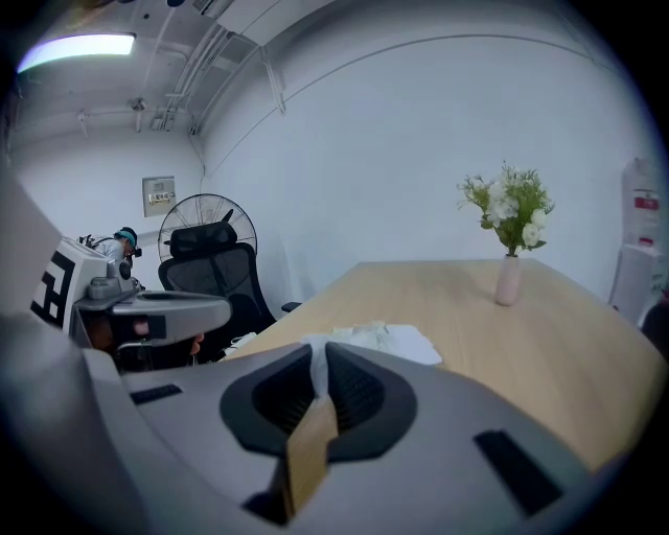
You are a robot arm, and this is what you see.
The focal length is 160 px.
Is it pixel x=284, y=274 or pixel x=358, y=304 that's closer to the camera? Answer: The nearer one is pixel x=358, y=304.
Estimate the distance from the camera to pixel x=238, y=274. [centimetres] Roughly is fine. Answer: 82 cm.
Checking: how far is pixel x=464, y=225 from my camera right now? [centimetres] Roughly is fine. Answer: Maybe 62 cm.
Roughly how far is pixel x=281, y=223 from pixel x=464, y=225 in the actual scene? [centimetres] Roughly is fine. Answer: Somewhere around 125 cm.
Estimate the distance that separates pixel x=284, y=274 and pixel x=443, y=276. [centimetres] Roughly is fine. Answer: 122 cm or so.
Please report the distance between the lens and pixel x=443, y=276. [centimetres] Roughly is fine. Answer: The depth is 53 cm.
